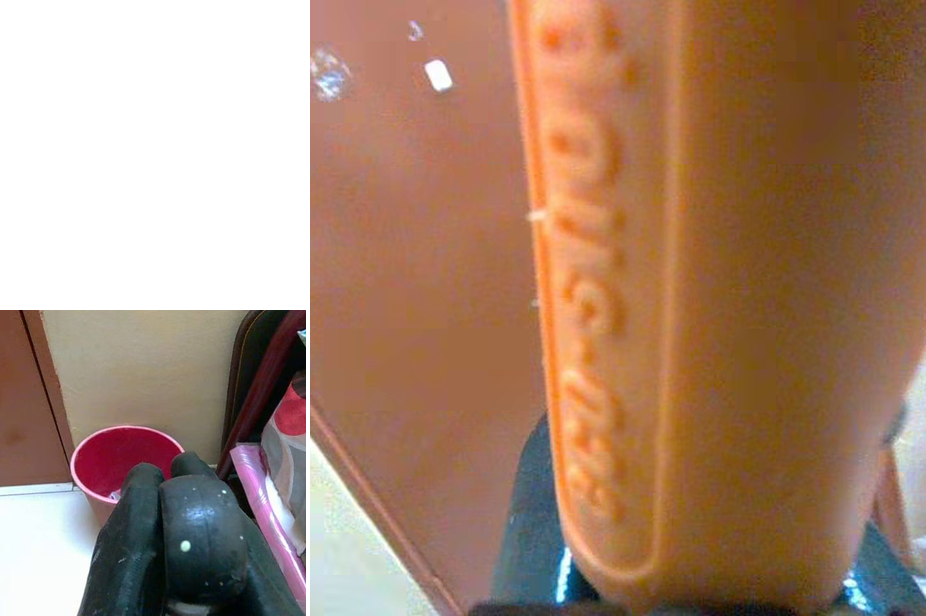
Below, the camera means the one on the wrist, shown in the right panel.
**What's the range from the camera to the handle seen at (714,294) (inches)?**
Around 2.0 inches.

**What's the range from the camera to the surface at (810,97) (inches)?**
Around 1.7 inches.

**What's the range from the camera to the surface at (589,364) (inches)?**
Around 2.4 inches.

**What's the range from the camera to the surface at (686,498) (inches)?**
Around 2.4 inches.

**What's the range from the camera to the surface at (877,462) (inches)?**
Around 2.5 inches.

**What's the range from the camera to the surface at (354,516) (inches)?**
Around 37.0 inches.

